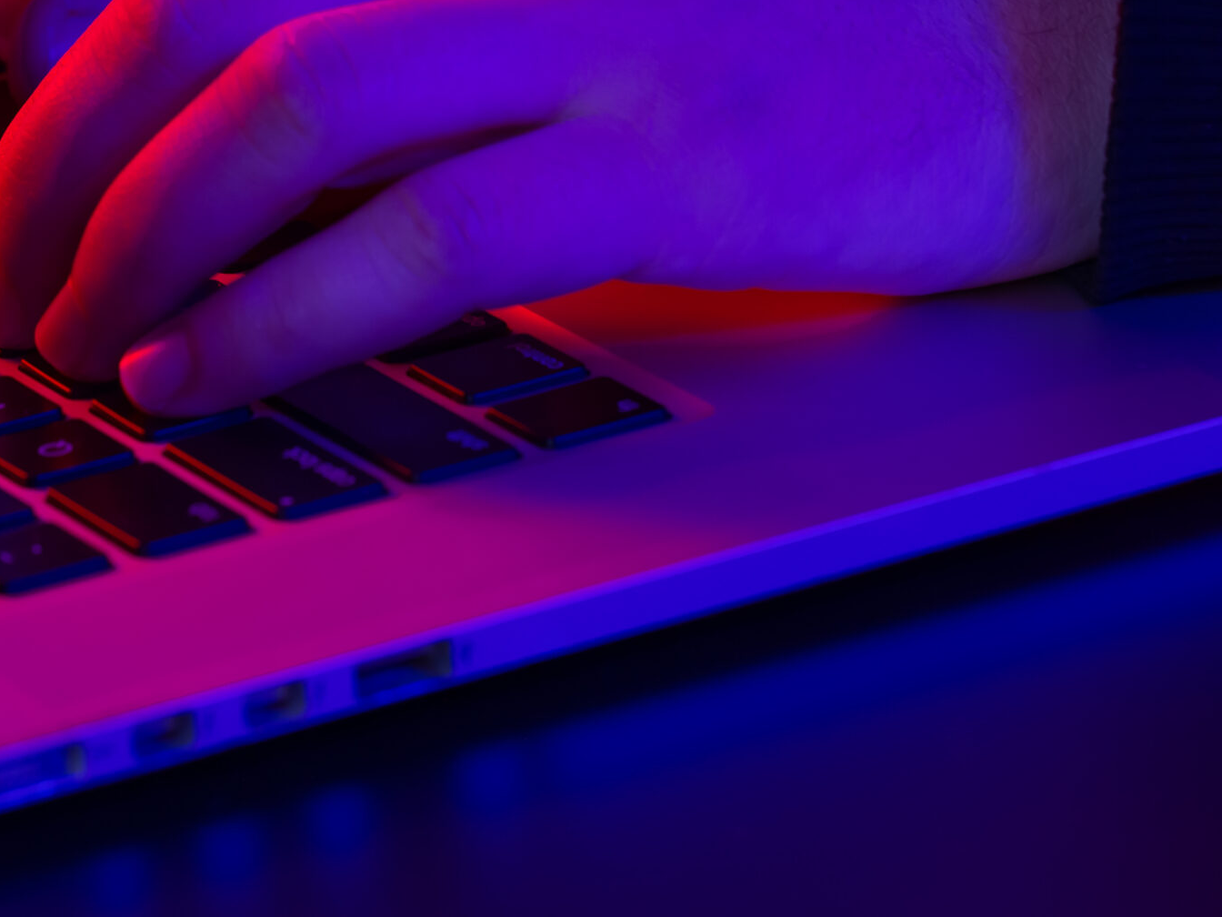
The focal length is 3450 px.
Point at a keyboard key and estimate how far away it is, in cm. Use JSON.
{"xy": [392, 427], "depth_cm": 45.9}
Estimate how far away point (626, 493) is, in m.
0.441
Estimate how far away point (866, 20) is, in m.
0.506
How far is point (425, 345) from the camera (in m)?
0.484
